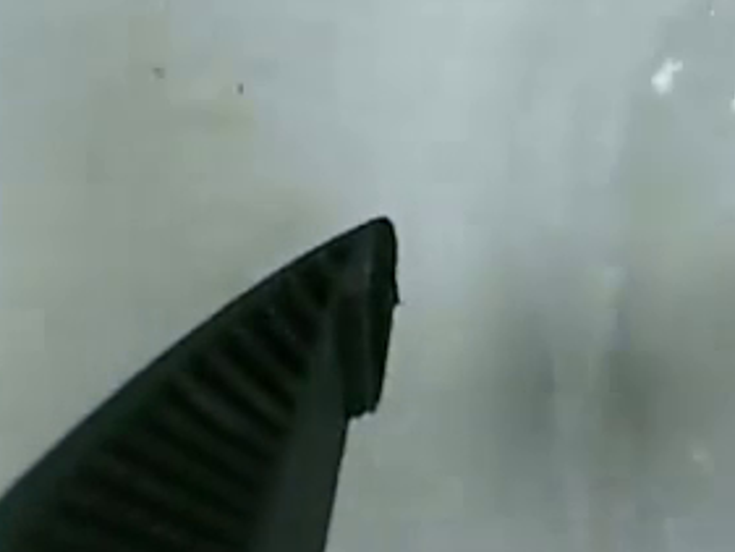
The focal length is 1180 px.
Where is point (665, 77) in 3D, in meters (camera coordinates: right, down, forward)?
(0.038, -0.025, 0.147)

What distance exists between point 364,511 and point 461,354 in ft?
0.10

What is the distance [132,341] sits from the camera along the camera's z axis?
177 mm

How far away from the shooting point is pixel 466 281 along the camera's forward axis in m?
0.16

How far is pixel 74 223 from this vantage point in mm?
171

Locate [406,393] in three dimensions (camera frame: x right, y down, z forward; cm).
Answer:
(0.6, 1.7, 17.3)

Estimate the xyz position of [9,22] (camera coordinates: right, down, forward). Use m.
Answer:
(-0.046, -0.033, 0.157)

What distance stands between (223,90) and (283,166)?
0.51 inches

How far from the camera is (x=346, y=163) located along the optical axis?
0.16m

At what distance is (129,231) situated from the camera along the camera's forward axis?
0.17 m

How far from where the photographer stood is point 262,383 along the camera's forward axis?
0.11 meters

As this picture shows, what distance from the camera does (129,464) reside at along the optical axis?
4.06 inches

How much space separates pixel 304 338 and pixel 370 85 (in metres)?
0.04

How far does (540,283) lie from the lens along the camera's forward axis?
16.3 centimetres

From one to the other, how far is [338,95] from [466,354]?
1.66 inches

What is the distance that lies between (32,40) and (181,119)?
0.02m

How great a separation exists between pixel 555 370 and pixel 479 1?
0.05 meters

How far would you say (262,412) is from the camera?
0.11 m
